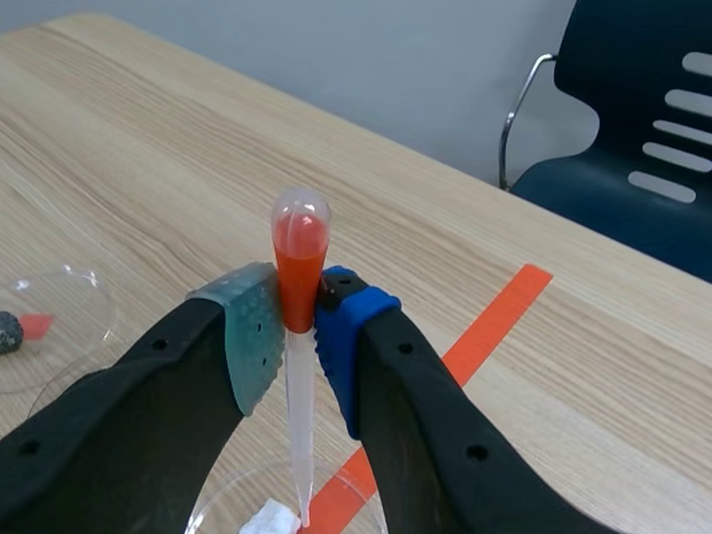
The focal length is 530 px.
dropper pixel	(301, 245)
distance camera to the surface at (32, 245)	36 centimeters
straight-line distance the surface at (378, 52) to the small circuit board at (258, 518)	Not in this picture
